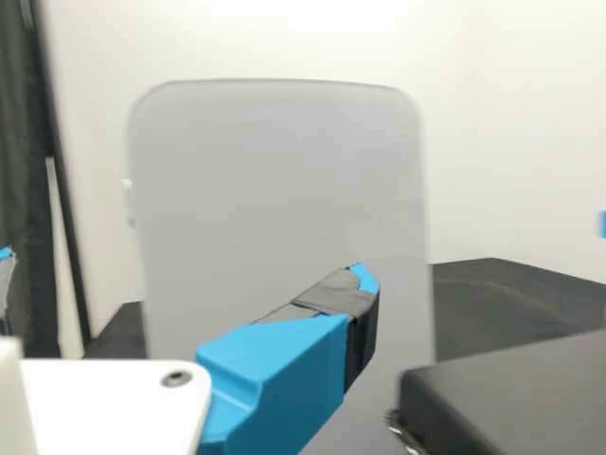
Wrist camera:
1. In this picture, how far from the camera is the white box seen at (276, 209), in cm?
30.7 centimeters
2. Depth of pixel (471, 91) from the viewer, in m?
1.138 meters
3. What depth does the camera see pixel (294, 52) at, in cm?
101.3 centimeters
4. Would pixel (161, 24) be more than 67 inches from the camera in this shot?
no
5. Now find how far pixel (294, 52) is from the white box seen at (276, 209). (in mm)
814 millimeters
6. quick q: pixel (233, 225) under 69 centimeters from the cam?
yes
